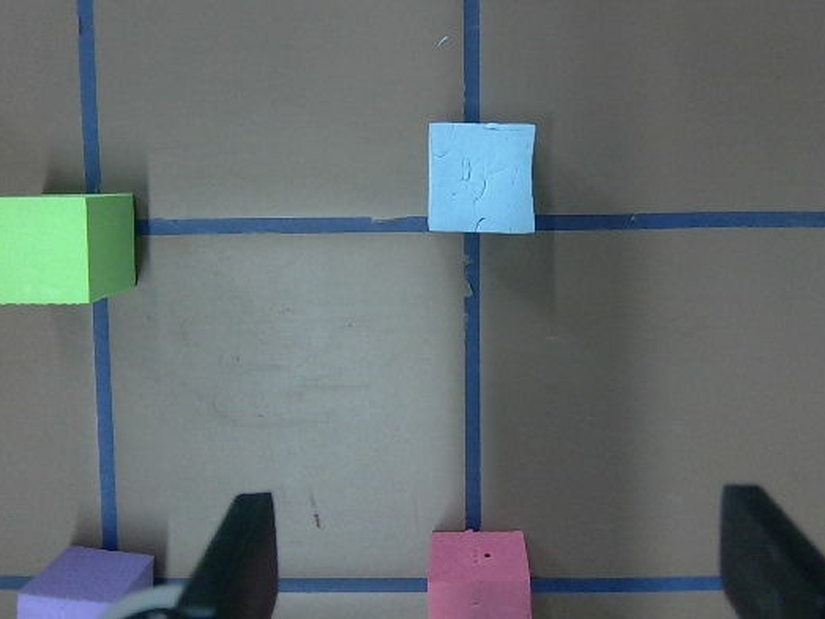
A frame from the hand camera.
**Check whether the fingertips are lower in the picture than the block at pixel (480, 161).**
yes

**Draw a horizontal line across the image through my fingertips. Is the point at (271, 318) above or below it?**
above

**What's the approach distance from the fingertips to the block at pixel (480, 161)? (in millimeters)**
249

